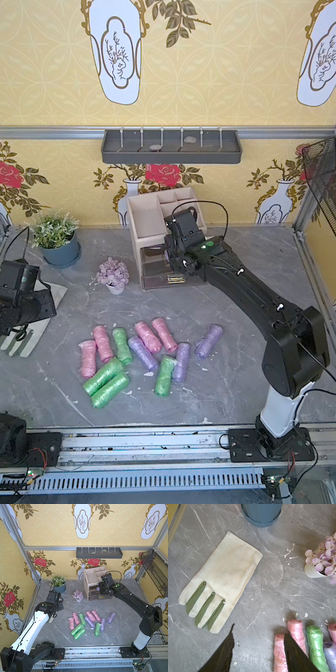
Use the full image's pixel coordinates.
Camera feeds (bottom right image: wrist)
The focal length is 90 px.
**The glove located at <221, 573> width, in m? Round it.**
0.13m

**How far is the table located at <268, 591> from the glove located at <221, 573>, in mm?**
145mm

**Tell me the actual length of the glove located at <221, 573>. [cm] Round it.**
25cm

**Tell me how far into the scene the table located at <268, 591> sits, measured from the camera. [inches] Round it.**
11in

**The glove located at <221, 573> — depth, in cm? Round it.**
27cm

